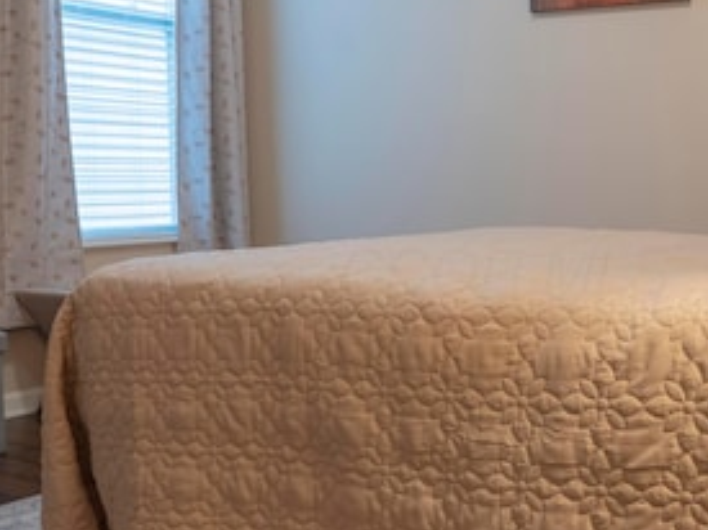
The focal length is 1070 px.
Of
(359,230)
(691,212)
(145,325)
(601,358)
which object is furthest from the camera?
(359,230)

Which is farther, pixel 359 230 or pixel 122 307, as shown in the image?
pixel 359 230

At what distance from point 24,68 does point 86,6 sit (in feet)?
1.44

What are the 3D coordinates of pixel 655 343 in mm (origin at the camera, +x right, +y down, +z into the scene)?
(433, 113, 1502)

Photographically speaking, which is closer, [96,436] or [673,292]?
[673,292]

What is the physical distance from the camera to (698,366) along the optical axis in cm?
145

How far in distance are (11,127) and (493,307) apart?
8.54 ft

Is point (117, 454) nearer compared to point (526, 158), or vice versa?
point (117, 454)

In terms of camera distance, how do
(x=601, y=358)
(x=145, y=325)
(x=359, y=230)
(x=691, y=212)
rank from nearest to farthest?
(x=601, y=358) → (x=145, y=325) → (x=691, y=212) → (x=359, y=230)

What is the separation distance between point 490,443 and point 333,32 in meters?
3.03

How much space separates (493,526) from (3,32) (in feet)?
9.23

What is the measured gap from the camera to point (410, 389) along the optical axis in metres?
1.73

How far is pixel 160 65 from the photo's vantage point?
444 centimetres

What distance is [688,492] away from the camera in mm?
1457

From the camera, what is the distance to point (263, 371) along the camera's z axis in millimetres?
1919

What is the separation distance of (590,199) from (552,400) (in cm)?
234

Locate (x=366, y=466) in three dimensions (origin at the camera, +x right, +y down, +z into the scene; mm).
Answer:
(24, 335, 1791)

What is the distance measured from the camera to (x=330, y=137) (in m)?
4.46

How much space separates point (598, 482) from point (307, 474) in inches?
22.0

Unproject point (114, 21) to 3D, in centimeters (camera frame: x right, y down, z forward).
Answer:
(-89, -93, 426)

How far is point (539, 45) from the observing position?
387 cm

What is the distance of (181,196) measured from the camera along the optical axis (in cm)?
448

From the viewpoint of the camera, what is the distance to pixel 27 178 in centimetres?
385
